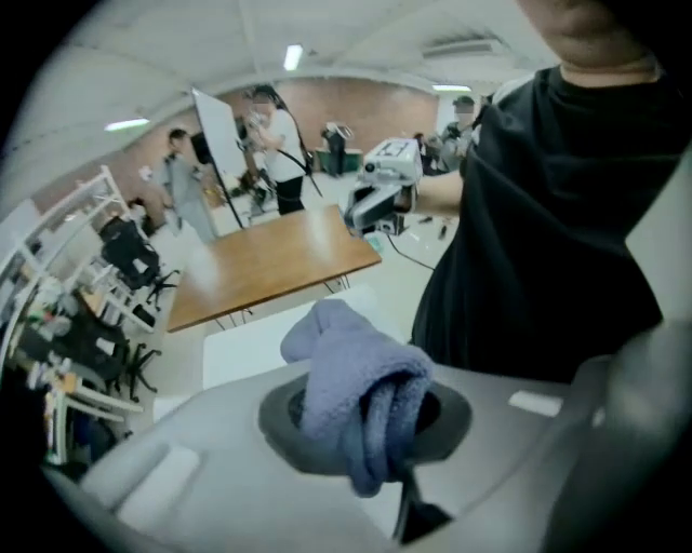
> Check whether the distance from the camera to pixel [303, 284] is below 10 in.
No.
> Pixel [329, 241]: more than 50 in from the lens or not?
No.
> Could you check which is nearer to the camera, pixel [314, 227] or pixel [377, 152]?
pixel [377, 152]
